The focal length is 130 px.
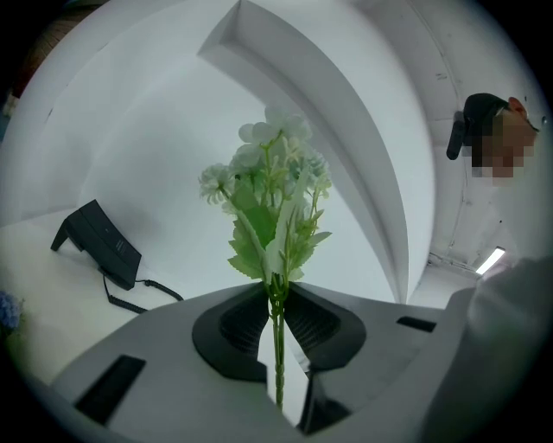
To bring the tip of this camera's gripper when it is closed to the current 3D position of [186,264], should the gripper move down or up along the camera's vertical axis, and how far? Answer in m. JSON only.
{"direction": "down", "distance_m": 0.069}

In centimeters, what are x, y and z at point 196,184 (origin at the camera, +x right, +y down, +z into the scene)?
(-19.1, -8.4, 28.5)

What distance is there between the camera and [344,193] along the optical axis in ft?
1.58

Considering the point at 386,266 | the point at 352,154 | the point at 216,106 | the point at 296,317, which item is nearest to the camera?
the point at 296,317

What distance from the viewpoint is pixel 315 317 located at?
0.07 meters

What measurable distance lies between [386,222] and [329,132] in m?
0.60

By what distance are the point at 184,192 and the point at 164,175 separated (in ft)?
0.22

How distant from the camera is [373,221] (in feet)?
2.03

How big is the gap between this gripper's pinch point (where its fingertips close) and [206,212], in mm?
277

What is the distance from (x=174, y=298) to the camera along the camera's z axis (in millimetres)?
257

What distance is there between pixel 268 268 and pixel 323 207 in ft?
1.33

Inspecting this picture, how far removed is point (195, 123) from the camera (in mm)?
253

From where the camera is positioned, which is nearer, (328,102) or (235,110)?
(235,110)

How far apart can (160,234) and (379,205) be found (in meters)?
0.88

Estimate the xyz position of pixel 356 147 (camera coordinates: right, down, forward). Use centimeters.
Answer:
(29.7, -26.3, 39.9)

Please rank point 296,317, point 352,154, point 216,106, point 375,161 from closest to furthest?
point 296,317 < point 216,106 < point 375,161 < point 352,154

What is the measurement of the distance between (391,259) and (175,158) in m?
1.49

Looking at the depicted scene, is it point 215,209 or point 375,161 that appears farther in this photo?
point 375,161

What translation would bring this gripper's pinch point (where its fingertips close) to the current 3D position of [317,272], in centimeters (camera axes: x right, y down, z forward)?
(16.8, 17.0, 39.6)

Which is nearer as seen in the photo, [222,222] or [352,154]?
[222,222]

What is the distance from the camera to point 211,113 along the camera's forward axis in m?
0.26

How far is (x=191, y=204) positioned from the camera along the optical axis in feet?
0.95

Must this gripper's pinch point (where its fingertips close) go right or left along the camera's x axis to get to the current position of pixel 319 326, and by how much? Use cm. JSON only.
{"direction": "right", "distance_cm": 1.8}

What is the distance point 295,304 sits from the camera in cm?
8.6

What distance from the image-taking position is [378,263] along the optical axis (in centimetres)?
75.9

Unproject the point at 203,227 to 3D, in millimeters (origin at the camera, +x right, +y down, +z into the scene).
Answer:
(-184, 20, 310)

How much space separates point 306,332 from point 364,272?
852mm
